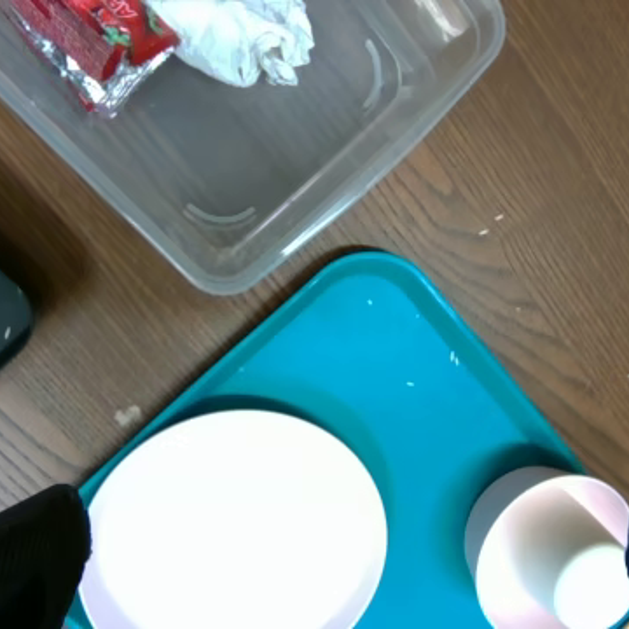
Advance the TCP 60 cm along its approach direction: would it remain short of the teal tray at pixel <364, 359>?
no
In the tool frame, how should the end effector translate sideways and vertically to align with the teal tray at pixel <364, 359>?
0.3 cm right / 11.4 cm down
